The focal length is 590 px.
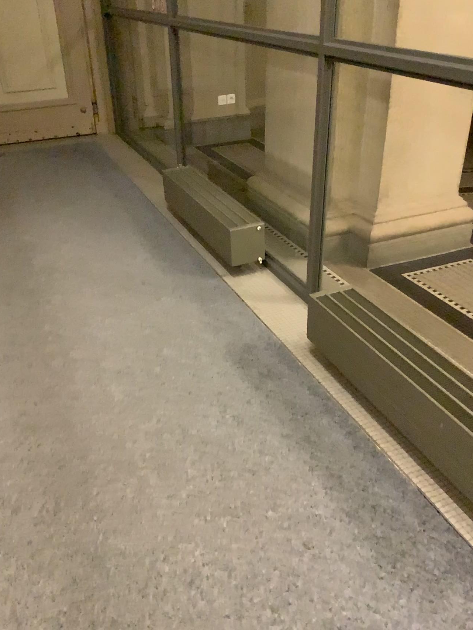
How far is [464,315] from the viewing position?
2738 mm

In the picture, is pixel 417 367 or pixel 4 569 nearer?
pixel 4 569

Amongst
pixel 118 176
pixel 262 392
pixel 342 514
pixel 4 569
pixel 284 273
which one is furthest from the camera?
pixel 118 176

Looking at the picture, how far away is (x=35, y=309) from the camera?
2901 mm

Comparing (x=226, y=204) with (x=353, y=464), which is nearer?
(x=353, y=464)

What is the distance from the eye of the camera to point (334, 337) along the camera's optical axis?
2.32m

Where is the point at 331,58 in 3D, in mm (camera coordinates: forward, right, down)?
(2257, 364, -986)

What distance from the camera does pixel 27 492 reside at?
72.8 inches

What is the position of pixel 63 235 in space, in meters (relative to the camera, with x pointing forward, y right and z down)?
(3.76, -1.12, -0.52)

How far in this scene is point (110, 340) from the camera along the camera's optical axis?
2.64m

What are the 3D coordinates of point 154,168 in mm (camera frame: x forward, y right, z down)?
(4903, -688, -1228)

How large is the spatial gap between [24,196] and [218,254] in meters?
1.96

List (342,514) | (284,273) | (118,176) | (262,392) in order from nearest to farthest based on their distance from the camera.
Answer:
(342,514)
(262,392)
(284,273)
(118,176)

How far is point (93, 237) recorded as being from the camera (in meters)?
3.71

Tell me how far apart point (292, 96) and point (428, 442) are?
7.01ft

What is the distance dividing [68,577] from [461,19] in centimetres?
301

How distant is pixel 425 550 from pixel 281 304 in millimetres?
1482

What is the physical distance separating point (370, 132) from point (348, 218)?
1.58 feet

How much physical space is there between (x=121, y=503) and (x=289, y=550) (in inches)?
21.2

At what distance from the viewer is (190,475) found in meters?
1.91

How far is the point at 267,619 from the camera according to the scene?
148cm

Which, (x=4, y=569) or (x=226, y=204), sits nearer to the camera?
(x=4, y=569)

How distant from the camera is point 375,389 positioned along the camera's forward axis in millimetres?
2094
